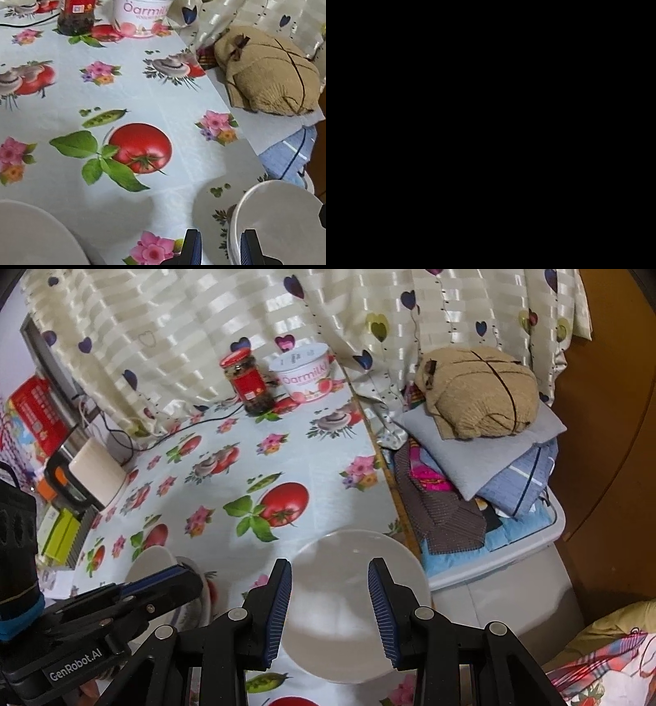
The yoghurt tub at column 145, row 8 lies at a distance from the spot at pixel column 292, row 262 of about 39.6 cm.
The depth of the spot at pixel column 292, row 262 is 18.9 cm.
The camera sees the spot at pixel column 296, row 109 at a depth of 54.3 cm.
